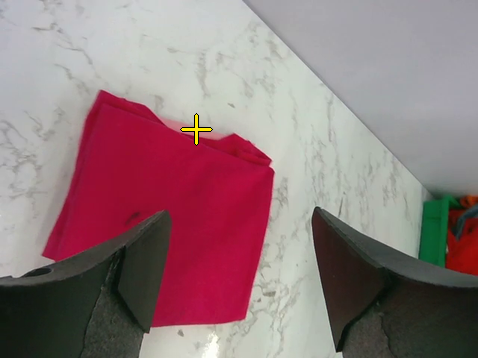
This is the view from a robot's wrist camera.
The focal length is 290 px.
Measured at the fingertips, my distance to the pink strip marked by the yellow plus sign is 11 inches.
